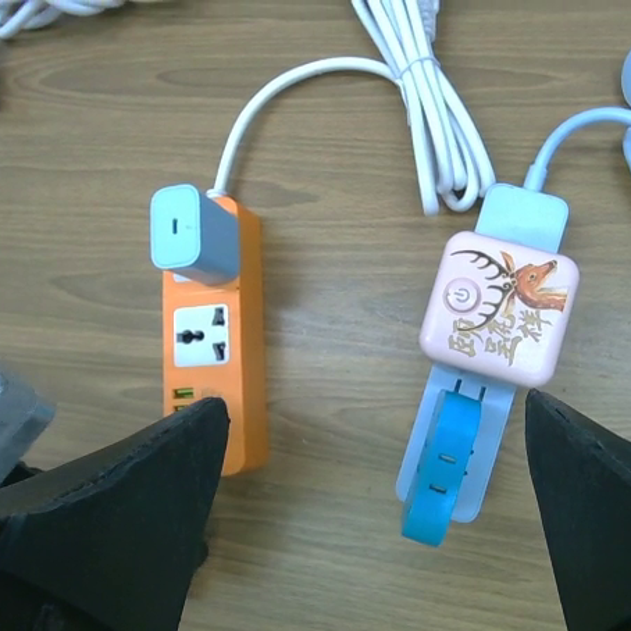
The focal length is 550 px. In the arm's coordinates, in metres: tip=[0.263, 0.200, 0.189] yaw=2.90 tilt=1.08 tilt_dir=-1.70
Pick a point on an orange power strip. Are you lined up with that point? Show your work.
Orange power strip: pixel (238, 381)
Where the gripper would land, going straight down: (427, 421)
Error right in the image: about -0.109 m
Error up in the image: about 0.025 m
Image right, in the arm's axes = (cos(yaw), sin(yaw)) = (cos(2.90), sin(2.90)) = (-0.971, 0.239)
Image up, in the arm's axes = (-sin(yaw), cos(yaw)) = (-0.239, -0.971)
Move = error right * image right + error up * image up = -0.109 * (-0.971, 0.239) + 0.025 * (-0.239, -0.971) = (0.100, -0.050) m
Goal = tip + move = (0.263, 0.200) + (0.100, -0.050) = (0.363, 0.150) m
Distance to move = sqrt(0.100^2 + (-0.050)^2) = 0.112 m
Lined up (within 0.02 m)? 0.112 >= 0.02, so no
